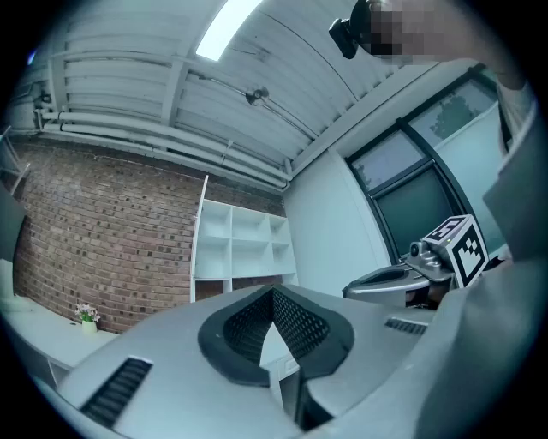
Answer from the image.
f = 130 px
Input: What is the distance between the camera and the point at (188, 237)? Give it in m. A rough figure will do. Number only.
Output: 1.11
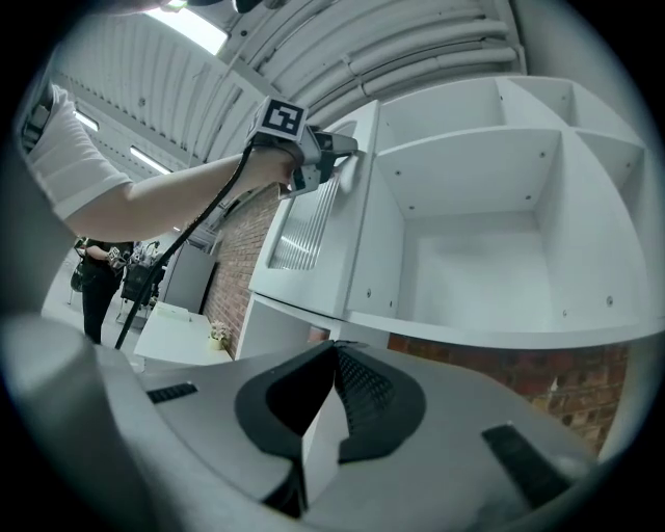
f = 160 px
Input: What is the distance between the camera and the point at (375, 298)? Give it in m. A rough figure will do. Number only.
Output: 0.28
